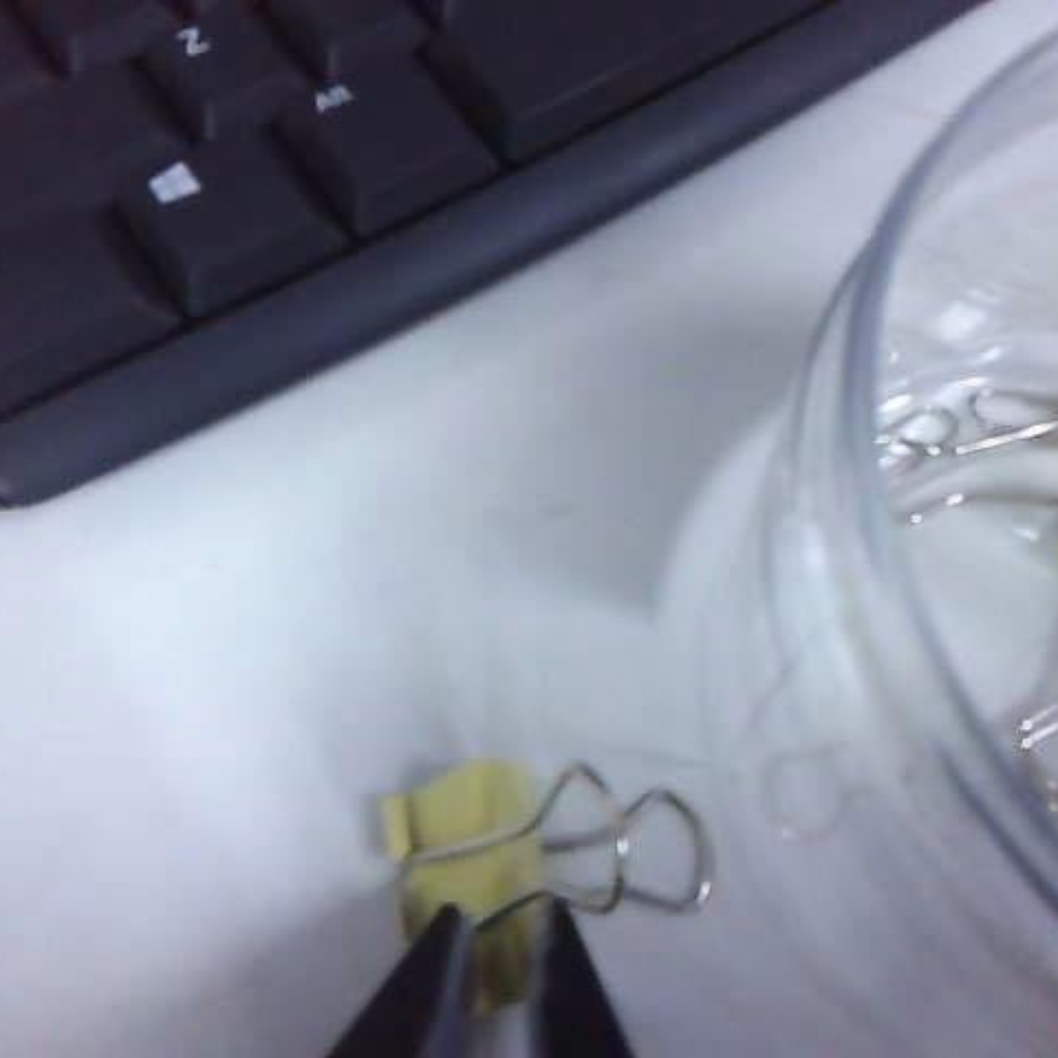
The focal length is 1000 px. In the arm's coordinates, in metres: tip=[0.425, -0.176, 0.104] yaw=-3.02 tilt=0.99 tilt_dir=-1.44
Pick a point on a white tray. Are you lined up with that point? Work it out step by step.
White tray: at (214, 728)
Spot straight below the gripper: (524, 952)
Error right in the image ≈ -0.039 m
Error up in the image ≈ 0.024 m
Image right, in the arm's axes = (cos(yaw), sin(yaw)) = (cos(-3.02), sin(-3.02)) = (-0.993, -0.121)
Image up, in the arm's axes = (-sin(yaw), cos(yaw)) = (0.121, -0.993)
Move = error right × image right + error up × image up = -0.039 × (-0.993, -0.121) + 0.024 × (0.121, -0.993) = (0.042, -0.019) m
Goal = tip + move = (0.425, -0.176) + (0.042, -0.019) = (0.467, -0.195) m
Length of the move = √(0.042² + (-0.019)²) = 0.046 m
Lined up (within 0.02 m)? 0.046 ≥ 0.02, so no
